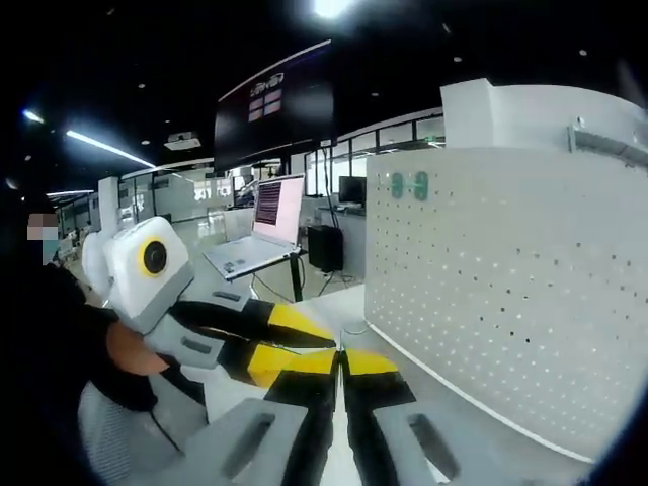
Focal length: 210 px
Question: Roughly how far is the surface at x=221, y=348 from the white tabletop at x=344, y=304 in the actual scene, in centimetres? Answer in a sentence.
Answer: As the crow flies, the surface at x=221, y=348 to the white tabletop at x=344, y=304 is 48.6 centimetres.

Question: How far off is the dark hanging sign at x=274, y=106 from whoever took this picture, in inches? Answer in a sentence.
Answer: Looking through the camera, the dark hanging sign at x=274, y=106 is about 20.8 inches away.

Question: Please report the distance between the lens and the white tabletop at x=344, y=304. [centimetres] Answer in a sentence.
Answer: From the lens, the white tabletop at x=344, y=304 is about 57.8 centimetres away.

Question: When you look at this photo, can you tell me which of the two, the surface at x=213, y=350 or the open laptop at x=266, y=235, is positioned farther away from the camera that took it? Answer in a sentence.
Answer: When the surface at x=213, y=350 and the open laptop at x=266, y=235 are compared by camera distance, the farther is the open laptop at x=266, y=235.

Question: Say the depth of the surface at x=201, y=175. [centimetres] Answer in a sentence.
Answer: In camera coordinates, the surface at x=201, y=175 has a depth of 459.8 centimetres.

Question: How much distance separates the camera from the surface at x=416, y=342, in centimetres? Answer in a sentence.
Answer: The surface at x=416, y=342 has a depth from the camera of 34.6 centimetres.

